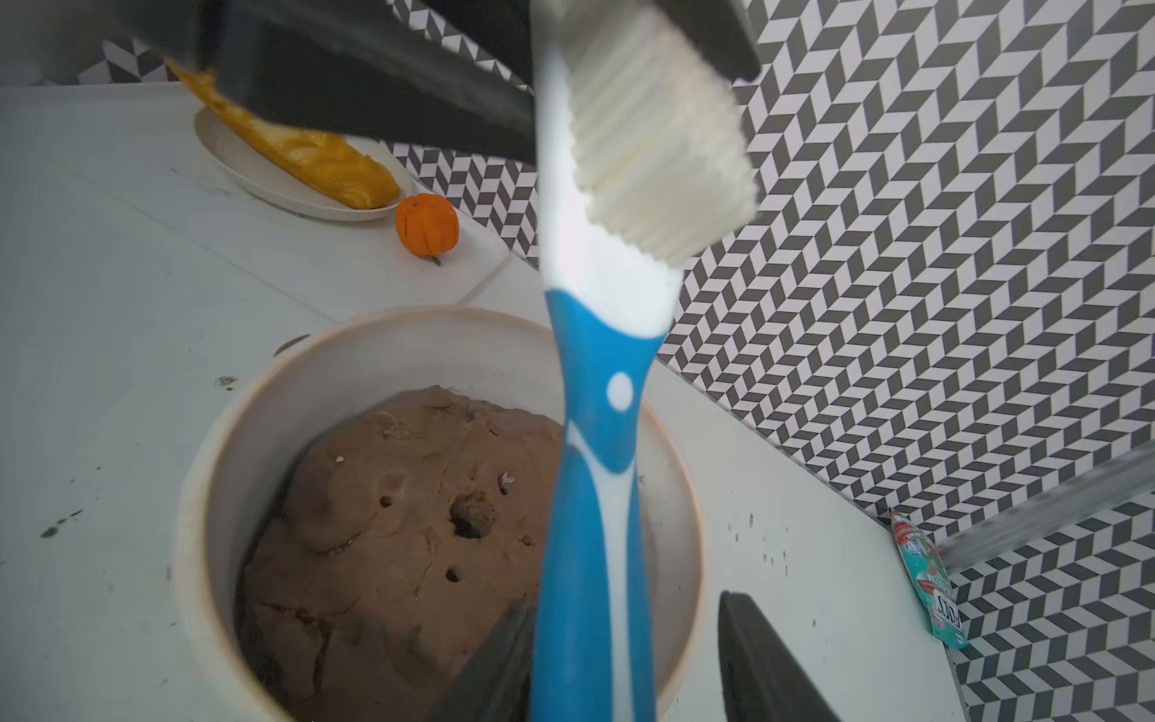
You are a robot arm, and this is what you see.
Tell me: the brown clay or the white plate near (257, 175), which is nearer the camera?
brown clay
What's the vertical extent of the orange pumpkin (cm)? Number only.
6.5
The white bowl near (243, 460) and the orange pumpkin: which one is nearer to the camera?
white bowl
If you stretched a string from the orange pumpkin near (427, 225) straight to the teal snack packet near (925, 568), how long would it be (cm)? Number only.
79.6
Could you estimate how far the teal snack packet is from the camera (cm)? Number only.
58.3
